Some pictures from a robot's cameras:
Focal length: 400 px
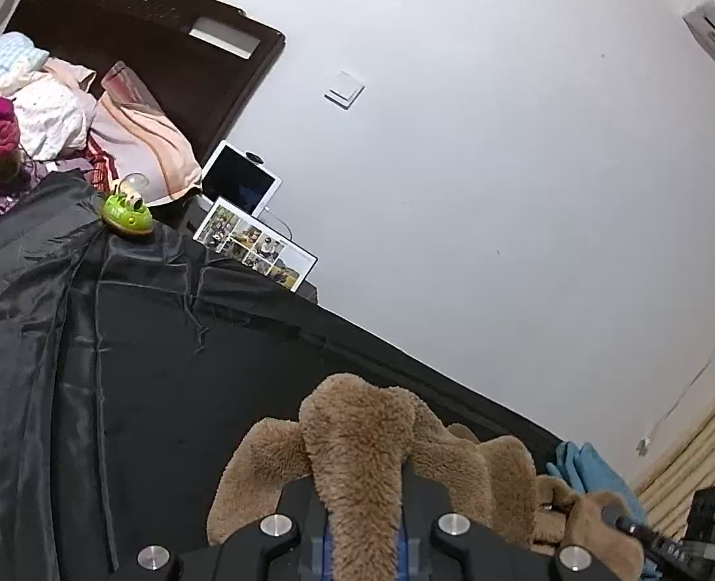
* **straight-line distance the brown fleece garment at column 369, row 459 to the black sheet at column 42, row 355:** 26.6 cm
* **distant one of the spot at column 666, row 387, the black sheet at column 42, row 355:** the spot at column 666, row 387
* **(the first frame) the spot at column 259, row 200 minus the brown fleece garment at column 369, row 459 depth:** 89.7 cm
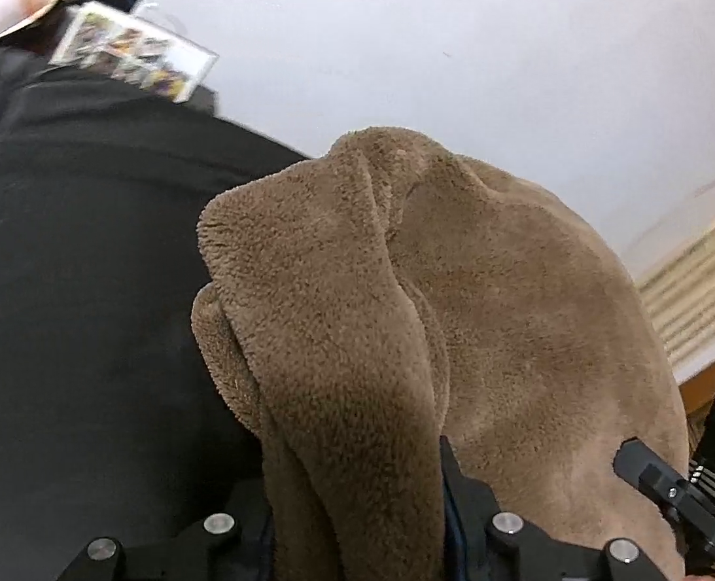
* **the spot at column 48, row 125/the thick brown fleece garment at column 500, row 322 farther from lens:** the spot at column 48, row 125
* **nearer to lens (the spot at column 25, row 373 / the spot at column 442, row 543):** the spot at column 442, row 543
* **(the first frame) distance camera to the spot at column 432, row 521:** 7.6 cm
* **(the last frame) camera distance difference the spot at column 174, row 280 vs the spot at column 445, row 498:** 13.0 cm
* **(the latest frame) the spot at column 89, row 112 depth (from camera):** 24.0 cm
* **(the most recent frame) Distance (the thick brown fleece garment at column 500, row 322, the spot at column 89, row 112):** 31.9 cm
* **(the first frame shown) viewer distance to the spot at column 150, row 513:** 18.7 cm
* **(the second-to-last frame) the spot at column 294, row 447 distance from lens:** 10.6 cm
